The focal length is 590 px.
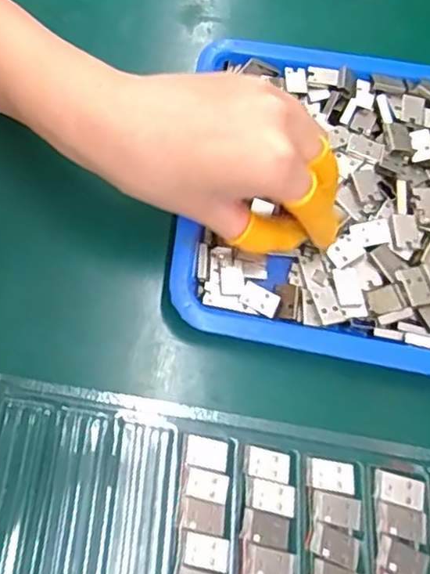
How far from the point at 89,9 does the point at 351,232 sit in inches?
8.64

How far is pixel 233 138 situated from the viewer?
0.243 m

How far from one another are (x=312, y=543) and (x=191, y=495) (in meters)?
0.053

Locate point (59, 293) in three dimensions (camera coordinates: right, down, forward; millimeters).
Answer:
(-86, 3, 326)

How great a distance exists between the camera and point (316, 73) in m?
0.349

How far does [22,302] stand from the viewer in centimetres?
32.0

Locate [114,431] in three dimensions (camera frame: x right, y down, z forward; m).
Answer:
(-0.050, 0.065, 0.302)

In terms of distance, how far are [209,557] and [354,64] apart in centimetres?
26.6

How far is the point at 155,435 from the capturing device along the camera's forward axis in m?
0.304

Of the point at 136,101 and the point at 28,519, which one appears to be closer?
the point at 136,101

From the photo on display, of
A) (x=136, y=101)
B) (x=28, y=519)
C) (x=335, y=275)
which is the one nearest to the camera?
(x=136, y=101)

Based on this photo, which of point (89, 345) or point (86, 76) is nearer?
point (86, 76)

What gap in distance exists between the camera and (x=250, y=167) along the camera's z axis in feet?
0.805

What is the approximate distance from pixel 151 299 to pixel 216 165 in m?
0.107

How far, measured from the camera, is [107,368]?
1.026 ft

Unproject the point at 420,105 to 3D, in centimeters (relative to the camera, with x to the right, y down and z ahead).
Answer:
(11.6, -10.5, 35.0)

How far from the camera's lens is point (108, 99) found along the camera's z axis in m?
0.251

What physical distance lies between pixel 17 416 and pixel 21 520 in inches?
1.69

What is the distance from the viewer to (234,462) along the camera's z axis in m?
0.307

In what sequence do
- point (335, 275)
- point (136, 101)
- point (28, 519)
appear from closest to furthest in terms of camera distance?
point (136, 101) < point (28, 519) < point (335, 275)

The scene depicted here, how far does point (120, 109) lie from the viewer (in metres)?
0.248

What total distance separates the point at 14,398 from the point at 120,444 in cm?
5.4

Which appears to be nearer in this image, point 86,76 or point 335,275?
point 86,76
